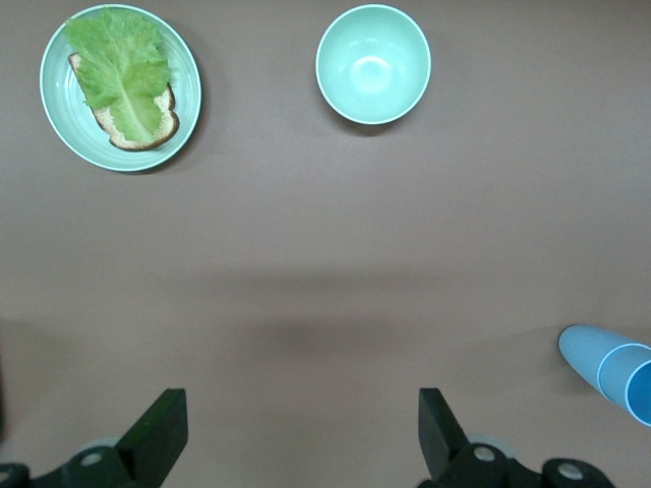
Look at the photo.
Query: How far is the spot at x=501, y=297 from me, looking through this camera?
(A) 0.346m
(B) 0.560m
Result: B
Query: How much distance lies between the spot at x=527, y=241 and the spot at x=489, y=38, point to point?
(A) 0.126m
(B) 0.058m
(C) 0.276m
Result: C
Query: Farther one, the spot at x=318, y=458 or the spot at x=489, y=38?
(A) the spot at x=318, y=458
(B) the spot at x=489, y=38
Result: A
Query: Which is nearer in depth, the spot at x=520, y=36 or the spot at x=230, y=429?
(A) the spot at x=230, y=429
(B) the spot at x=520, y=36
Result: B
